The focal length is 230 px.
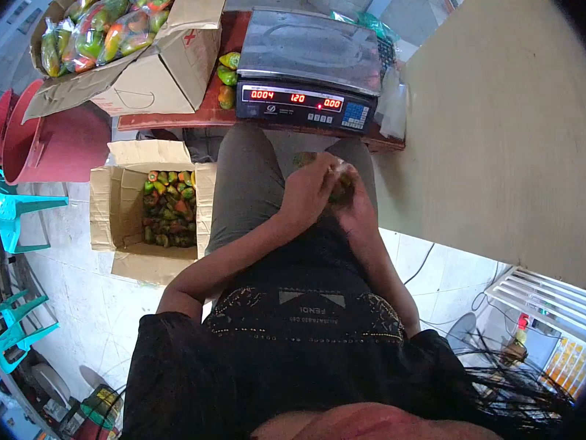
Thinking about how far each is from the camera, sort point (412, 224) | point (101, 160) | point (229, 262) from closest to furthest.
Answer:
point (229, 262), point (412, 224), point (101, 160)

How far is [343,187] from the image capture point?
41.2cm

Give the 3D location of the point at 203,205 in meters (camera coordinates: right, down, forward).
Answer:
(-0.257, -0.042, 0.610)

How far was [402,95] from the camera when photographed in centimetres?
54.6

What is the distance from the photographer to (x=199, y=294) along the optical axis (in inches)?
13.09

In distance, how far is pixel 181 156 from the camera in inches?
22.35

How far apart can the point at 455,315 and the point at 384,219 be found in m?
1.183

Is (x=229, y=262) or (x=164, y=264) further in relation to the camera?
(x=164, y=264)

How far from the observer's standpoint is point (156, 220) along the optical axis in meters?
0.813

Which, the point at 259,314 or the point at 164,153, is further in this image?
the point at 164,153

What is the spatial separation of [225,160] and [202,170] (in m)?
0.154

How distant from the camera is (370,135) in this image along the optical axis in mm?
569

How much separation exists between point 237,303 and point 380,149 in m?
0.669

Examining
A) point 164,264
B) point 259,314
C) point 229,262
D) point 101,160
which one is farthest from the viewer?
point 101,160

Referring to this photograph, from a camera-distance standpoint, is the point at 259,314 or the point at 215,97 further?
the point at 215,97

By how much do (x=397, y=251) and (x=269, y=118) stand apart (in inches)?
35.60

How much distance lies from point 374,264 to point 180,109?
55.6 cm

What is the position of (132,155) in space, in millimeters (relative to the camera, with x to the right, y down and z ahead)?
(-495, -199, 549)

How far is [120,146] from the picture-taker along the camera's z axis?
1.683 ft

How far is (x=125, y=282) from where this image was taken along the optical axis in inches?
34.58

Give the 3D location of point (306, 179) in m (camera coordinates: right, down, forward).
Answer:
(0.020, -0.061, 0.338)

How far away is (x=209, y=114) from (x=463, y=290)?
1.712m

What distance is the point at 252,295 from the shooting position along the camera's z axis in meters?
0.249
